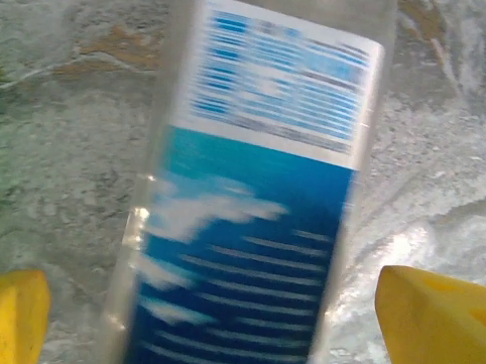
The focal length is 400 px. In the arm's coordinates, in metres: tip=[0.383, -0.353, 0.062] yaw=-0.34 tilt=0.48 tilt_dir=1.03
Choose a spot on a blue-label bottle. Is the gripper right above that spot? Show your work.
Blue-label bottle: at (261, 182)
Spot straight below the gripper: (211, 290)
Gap right in the picture ≈ 0.008 m
Gap up in the picture ≈ 0.027 m
Picture right, in the arm's axes = (cos(yaw), sin(yaw)) = (cos(-0.34), sin(-0.34)) = (0.943, -0.333)
Picture up, in the arm's axes = (-sin(yaw), cos(yaw)) = (0.333, 0.943)
Move = gap right · picture right + gap up · picture up = 0.008 · (0.943, -0.333) + 0.027 · (0.333, 0.943) = (0.017, 0.023) m
New position = tip + move = (0.383, -0.353) + (0.017, 0.023) = (0.400, -0.330) m
Distance to move = √(0.017² + 0.023²) = 0.029 m
Lined up (within 0.02 m)? 0.029 ≥ 0.02, so no
